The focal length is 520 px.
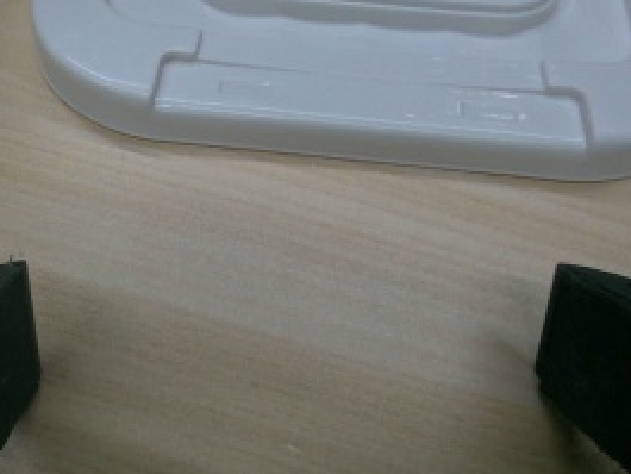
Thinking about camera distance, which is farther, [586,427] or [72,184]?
[72,184]

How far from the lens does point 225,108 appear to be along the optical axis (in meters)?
0.112

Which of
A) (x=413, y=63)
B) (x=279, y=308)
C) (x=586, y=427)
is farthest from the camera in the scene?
(x=413, y=63)

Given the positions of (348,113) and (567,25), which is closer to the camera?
(348,113)

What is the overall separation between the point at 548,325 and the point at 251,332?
0.050m

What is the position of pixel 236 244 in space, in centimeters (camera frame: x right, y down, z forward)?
(-1.7, 0.1, 10.8)

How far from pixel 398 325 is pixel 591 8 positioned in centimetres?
10.2

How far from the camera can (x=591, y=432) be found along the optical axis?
3.19 inches

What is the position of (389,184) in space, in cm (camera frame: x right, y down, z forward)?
(1.6, -1.2, 12.0)

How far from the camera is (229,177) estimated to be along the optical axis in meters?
0.116

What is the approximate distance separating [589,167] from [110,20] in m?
0.114

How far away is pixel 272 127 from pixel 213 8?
41 mm

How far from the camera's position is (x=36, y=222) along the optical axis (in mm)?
104

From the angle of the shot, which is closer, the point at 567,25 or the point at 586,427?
the point at 586,427

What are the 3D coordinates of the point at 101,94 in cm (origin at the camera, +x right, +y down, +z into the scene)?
(-4.8, -3.2, 11.1)

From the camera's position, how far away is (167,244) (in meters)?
0.106

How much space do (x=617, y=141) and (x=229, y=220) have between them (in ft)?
0.273

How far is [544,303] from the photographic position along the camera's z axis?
0.110 meters

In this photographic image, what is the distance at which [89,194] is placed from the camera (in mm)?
109

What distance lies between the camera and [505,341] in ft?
0.346

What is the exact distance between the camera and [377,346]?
0.101 meters

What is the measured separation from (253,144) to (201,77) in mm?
19

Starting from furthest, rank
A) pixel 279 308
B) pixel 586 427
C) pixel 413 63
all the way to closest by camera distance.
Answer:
1. pixel 413 63
2. pixel 279 308
3. pixel 586 427
